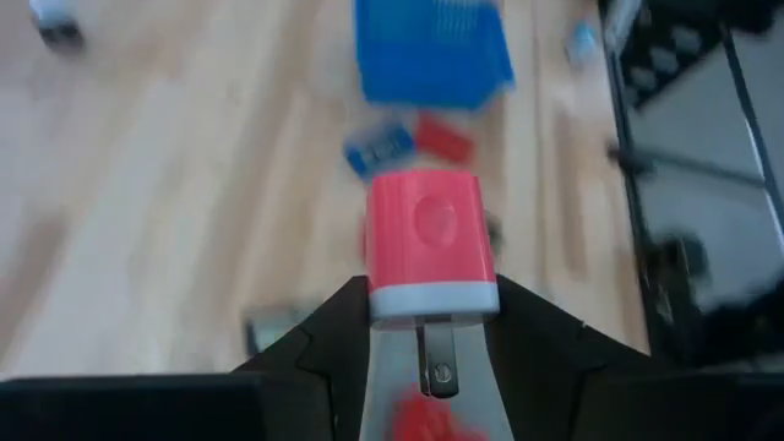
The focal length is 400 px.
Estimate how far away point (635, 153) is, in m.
0.453
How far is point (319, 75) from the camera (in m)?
0.411
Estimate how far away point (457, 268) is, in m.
0.088
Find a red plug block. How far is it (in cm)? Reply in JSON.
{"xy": [439, 140], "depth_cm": 39.2}
